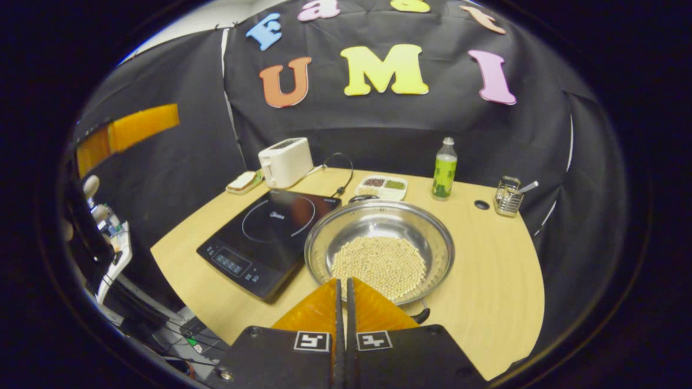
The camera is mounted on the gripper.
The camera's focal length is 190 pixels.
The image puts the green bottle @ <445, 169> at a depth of 19 inches.
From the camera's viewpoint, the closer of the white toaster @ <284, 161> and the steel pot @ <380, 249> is the steel pot.
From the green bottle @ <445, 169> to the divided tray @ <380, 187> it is 9 inches.
